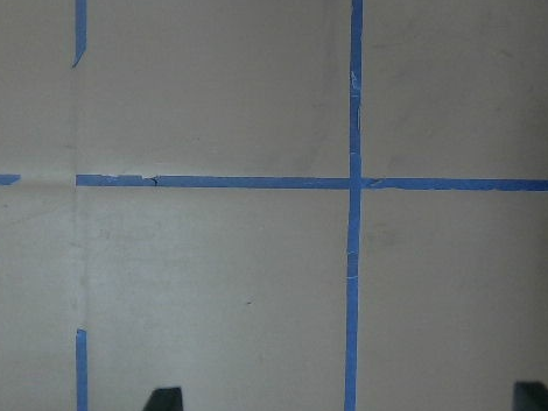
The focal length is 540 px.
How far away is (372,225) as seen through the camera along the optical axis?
0.477 m

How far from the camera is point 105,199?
49.7cm

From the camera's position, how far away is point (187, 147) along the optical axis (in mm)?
487

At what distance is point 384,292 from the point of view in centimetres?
48.1

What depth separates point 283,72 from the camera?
47.4 cm

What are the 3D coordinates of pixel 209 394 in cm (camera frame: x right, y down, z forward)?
(-5.9, 17.4, 50.2)

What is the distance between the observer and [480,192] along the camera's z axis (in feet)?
1.531

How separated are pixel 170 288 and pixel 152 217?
0.067 metres

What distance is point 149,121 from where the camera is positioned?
0.488 meters

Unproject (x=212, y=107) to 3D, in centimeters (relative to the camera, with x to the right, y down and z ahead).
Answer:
(-5.4, -8.7, 48.2)

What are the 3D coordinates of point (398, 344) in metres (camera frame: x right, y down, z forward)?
(0.112, 0.126, 0.483)

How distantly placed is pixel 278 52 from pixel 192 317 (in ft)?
0.820

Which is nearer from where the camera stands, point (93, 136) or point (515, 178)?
point (515, 178)

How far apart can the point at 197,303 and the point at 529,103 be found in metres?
0.345

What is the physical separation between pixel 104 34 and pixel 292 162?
20.1cm

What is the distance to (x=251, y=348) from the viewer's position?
1.626ft

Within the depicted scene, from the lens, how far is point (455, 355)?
18.88 inches

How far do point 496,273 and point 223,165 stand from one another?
26.2 cm

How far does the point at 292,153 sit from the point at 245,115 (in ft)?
0.174
